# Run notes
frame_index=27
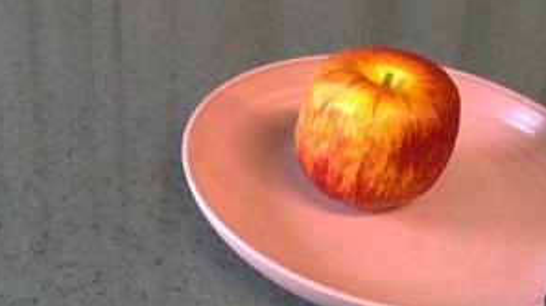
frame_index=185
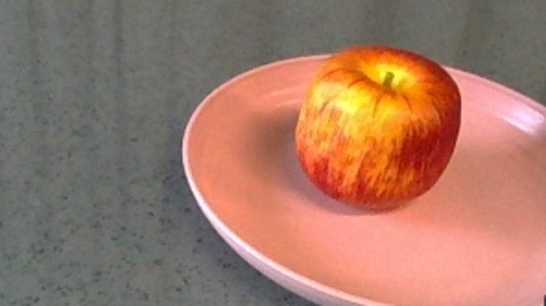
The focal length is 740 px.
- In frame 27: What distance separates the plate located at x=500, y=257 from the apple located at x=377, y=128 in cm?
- ~8.0 centimetres.
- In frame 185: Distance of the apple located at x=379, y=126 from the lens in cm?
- ~30.2 centimetres.
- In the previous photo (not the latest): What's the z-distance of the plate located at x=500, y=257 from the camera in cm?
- ~31.3 centimetres.
